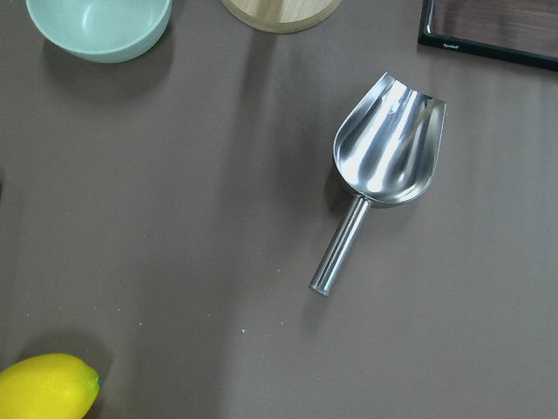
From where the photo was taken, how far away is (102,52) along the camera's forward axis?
36.8cm

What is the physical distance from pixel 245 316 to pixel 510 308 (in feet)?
0.844

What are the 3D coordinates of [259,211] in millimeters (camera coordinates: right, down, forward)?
(-21, 3, 400)

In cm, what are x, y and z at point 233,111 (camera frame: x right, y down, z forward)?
(-4.8, -10.0, 41.5)

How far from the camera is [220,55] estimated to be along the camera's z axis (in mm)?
425

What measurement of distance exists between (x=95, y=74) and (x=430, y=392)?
457mm

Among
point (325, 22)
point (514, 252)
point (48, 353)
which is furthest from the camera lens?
point (325, 22)

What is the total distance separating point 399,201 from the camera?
1.195 feet

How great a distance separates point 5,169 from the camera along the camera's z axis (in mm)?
400

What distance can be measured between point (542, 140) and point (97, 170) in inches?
18.00

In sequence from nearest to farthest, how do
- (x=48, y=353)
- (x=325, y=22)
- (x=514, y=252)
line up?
(x=48, y=353) → (x=514, y=252) → (x=325, y=22)

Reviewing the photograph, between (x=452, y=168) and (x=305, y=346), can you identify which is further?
(x=452, y=168)

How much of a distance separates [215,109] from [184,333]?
0.735 ft

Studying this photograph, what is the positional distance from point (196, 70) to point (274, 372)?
0.312 meters

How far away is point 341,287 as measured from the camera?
0.391m

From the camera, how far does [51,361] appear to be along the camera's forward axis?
0.336 metres

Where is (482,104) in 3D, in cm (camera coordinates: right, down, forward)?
(21.3, -10.9, 42.3)

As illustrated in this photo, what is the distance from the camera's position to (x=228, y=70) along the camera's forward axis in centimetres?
42.2

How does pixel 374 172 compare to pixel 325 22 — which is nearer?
pixel 374 172

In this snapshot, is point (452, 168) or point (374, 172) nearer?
point (374, 172)

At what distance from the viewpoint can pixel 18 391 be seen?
31.4cm

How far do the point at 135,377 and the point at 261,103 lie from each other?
29.2 centimetres

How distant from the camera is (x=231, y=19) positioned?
431mm
